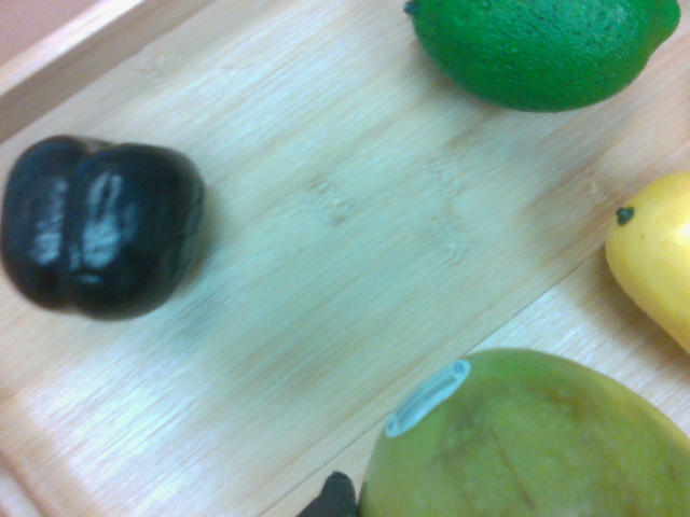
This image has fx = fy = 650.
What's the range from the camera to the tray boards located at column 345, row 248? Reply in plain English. Roughly 23.3 centimetres.
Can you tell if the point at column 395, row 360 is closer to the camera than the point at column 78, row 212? No.
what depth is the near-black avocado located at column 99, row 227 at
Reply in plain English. 18.1 centimetres from the camera.
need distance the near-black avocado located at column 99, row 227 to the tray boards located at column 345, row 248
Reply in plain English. That's roughly 8.5 centimetres.
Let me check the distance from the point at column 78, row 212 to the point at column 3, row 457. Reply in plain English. My estimate is 9.2 centimetres.
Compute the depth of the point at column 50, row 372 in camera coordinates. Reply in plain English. Somewhere near 22.0 centimetres.
